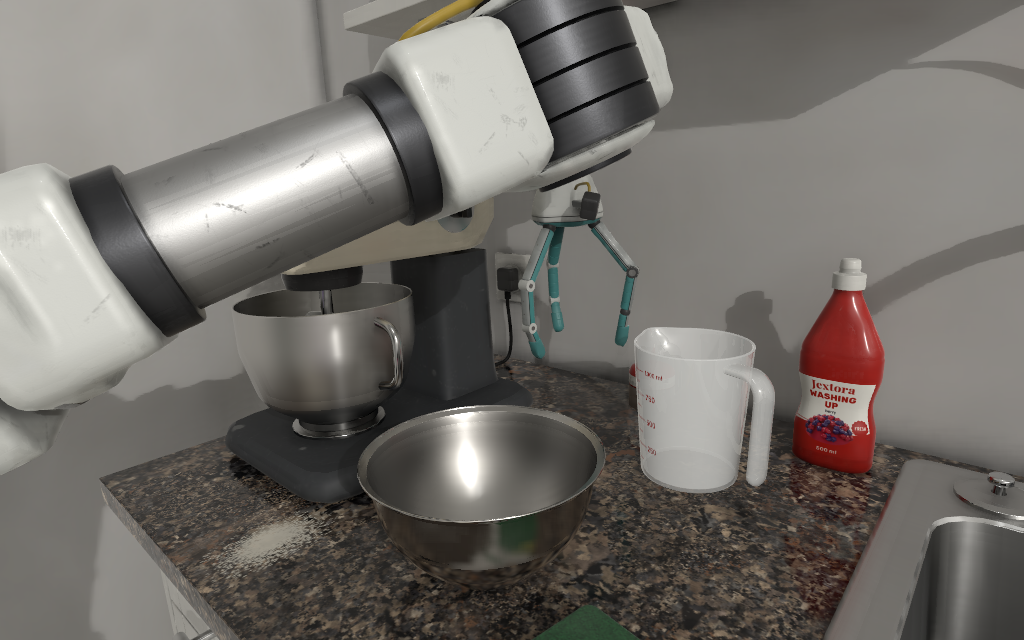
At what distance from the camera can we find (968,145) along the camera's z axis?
567 millimetres

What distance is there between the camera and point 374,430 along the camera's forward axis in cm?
67.3

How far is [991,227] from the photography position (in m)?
0.57

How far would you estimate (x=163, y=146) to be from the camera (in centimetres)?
105.8

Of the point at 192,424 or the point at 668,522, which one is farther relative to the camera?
the point at 192,424

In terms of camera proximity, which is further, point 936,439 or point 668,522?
point 936,439

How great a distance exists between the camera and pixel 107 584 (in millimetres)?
1083

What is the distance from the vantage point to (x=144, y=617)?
1.14 metres

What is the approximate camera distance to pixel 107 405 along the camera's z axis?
1045 mm

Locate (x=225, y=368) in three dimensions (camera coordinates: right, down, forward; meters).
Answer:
(-0.597, 0.101, 1.194)

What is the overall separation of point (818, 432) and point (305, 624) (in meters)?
0.53

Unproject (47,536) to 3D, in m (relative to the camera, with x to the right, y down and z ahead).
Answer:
(-0.813, 0.379, 1.003)

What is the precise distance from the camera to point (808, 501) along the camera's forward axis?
560 millimetres

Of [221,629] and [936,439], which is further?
[936,439]

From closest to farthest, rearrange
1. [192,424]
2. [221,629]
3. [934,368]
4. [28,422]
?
1. [28,422]
2. [221,629]
3. [934,368]
4. [192,424]

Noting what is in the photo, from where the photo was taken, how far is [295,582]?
472 millimetres

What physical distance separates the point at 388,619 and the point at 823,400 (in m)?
0.48

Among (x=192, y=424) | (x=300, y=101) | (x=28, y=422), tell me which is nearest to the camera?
(x=28, y=422)

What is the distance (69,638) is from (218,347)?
0.58 m

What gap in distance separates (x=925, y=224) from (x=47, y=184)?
0.72 metres

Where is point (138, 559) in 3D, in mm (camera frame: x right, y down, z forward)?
(-728, 467, 1117)

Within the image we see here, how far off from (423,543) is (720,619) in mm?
222

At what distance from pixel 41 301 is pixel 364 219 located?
124mm
